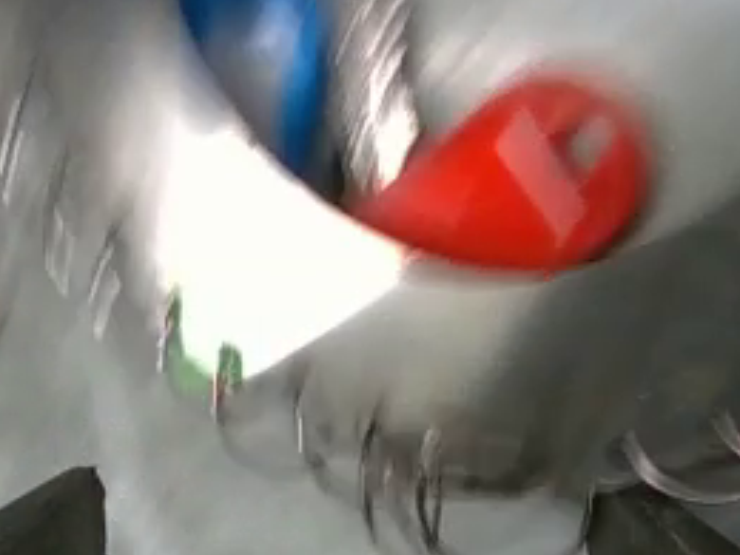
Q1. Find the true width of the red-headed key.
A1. 30 mm

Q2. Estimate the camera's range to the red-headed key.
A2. 132 mm

